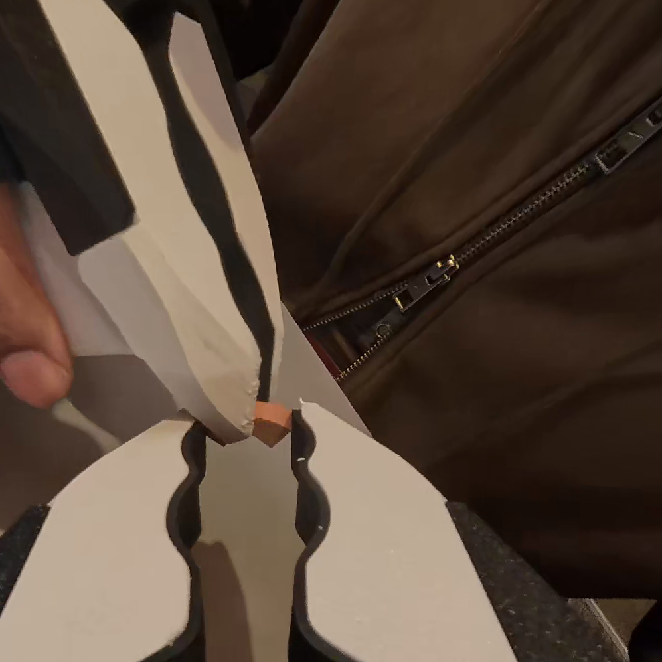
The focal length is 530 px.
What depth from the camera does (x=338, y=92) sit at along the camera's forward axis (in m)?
0.281

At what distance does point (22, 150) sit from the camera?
8.6cm

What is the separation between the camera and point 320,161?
0.292 metres

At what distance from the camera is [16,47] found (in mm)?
76

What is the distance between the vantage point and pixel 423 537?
0.084m

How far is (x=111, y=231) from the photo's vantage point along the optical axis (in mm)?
89

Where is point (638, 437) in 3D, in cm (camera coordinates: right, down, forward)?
(12.6, 5.0, 24.2)

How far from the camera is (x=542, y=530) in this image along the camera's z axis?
27.0 centimetres

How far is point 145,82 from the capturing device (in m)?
0.107

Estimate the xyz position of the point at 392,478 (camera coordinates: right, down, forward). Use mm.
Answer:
(11, 29, 99)

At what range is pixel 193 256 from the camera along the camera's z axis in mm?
105
